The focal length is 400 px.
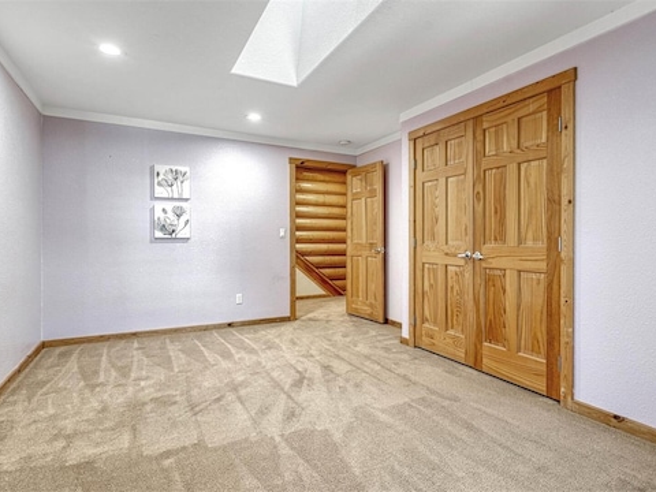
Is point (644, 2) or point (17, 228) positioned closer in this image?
point (644, 2)

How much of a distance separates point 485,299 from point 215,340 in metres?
2.80

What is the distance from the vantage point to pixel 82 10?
2433 millimetres

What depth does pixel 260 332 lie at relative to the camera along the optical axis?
15.3 ft

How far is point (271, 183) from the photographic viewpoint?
5228 millimetres

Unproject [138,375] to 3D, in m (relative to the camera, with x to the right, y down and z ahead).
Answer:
(-1.46, 1.01, 3.30)

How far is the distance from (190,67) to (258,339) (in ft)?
8.69

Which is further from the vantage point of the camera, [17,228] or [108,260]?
[108,260]

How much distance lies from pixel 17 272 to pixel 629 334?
4.31 m

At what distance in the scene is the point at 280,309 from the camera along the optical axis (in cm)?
529

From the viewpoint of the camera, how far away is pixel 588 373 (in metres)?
2.27

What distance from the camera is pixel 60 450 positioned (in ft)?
7.08

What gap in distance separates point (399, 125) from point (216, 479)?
147 inches

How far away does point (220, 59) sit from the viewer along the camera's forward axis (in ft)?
9.82

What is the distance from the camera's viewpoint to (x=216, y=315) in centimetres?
493

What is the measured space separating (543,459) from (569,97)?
2.08 m

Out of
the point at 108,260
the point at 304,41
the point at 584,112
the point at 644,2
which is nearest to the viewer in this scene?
the point at 644,2

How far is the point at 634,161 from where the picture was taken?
6.66ft

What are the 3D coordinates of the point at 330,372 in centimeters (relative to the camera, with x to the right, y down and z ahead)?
(3, 100, 319)

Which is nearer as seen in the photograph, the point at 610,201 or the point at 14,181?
the point at 610,201

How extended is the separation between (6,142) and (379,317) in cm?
389

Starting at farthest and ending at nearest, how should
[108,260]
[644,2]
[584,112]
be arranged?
[108,260] → [584,112] → [644,2]

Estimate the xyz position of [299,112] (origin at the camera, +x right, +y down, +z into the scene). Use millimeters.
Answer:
(-268, -1348, 4095)
